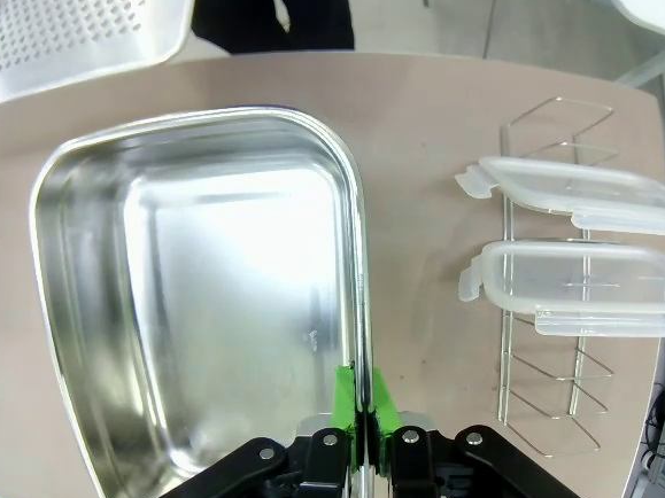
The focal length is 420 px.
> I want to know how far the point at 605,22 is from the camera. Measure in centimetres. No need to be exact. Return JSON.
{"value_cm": 123}
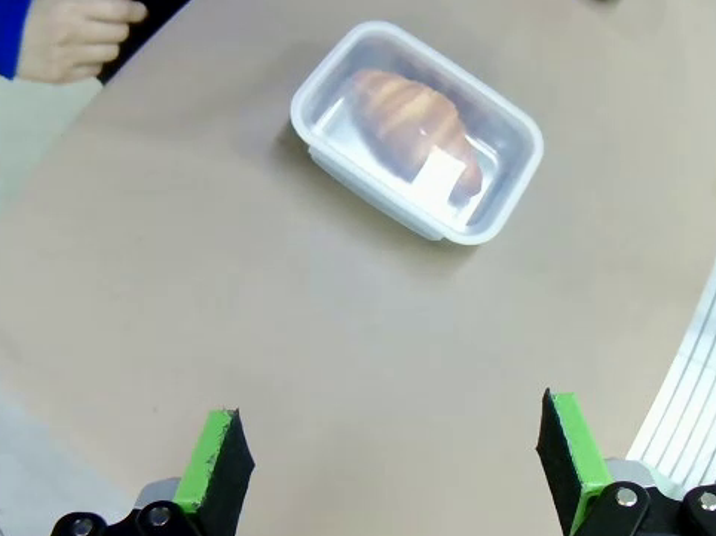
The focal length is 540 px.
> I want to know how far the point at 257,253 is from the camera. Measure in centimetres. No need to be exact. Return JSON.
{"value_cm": 44}
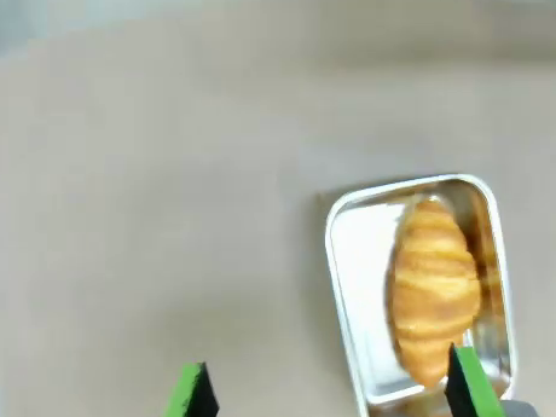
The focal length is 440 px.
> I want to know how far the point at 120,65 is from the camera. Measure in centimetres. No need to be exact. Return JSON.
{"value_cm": 33}
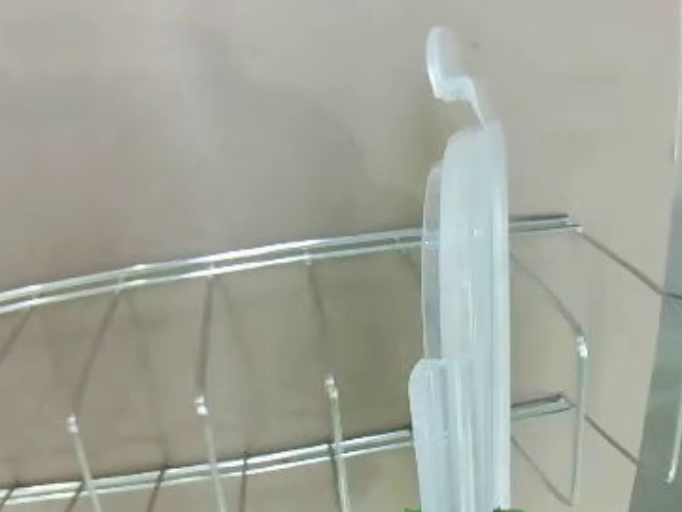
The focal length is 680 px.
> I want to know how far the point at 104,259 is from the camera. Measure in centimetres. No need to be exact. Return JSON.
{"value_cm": 27}
